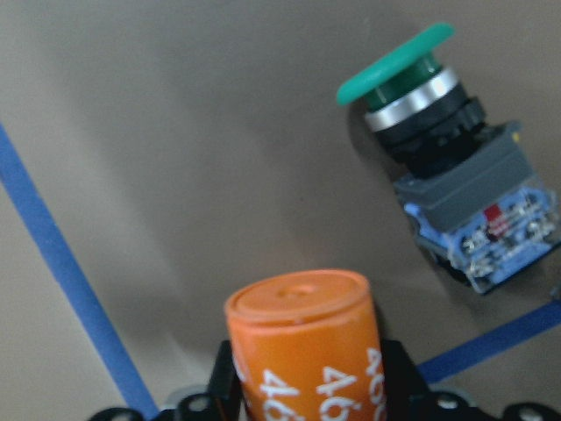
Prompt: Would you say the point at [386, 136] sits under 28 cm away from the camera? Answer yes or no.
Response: yes

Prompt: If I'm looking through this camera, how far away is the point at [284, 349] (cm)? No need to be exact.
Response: 11 cm

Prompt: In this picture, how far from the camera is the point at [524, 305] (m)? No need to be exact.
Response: 0.16 m

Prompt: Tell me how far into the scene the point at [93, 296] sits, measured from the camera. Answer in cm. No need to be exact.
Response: 15 cm

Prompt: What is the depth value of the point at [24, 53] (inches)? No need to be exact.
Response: 5 in

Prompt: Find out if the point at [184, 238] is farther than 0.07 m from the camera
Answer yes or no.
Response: yes

